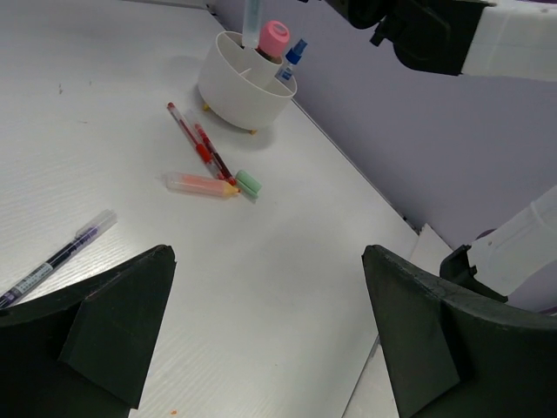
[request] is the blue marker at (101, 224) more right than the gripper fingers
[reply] No
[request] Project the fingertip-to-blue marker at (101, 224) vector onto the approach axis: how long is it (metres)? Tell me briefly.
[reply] It's 0.127m.
